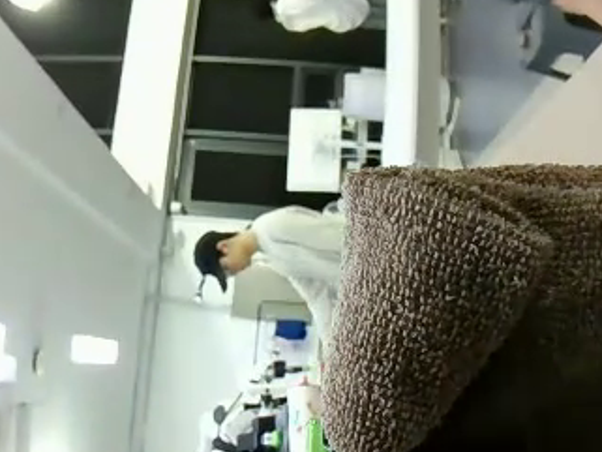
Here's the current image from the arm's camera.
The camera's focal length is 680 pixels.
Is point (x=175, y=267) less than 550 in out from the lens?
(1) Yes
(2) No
1
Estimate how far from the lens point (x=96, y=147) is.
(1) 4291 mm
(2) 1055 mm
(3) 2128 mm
1
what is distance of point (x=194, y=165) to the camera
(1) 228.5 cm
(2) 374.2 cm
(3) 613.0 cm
3
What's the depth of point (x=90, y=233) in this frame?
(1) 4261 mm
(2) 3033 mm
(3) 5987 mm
1
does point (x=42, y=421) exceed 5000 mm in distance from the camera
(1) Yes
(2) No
2
